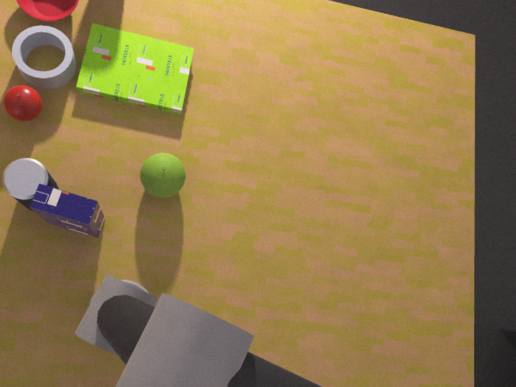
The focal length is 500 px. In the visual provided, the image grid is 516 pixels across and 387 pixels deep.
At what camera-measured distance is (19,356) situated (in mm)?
829

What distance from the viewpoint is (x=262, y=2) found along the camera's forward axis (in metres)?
1.067

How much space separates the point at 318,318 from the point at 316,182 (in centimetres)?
26.7

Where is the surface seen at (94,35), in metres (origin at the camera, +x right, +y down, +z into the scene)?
(-0.308, -0.299, 0.946)

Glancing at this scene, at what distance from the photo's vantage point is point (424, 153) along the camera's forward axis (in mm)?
1080

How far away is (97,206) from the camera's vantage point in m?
0.762

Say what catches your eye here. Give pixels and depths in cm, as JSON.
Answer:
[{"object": "box", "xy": [68, 210], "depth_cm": 73.5}]

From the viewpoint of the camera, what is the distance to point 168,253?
91.7 centimetres

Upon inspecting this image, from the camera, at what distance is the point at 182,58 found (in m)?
0.976

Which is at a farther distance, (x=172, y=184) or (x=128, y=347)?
(x=172, y=184)

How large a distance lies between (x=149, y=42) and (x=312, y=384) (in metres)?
0.746

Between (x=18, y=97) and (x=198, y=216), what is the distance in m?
0.374

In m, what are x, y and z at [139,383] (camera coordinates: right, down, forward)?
(-0.087, 0.140, 0.368)

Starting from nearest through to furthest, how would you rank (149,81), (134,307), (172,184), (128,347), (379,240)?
(128,347) < (134,307) < (172,184) < (149,81) < (379,240)

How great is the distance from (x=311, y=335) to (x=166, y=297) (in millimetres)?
605

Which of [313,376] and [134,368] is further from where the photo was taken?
[313,376]

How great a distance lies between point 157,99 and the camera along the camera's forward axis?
948 mm

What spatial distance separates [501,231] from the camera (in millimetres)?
1872
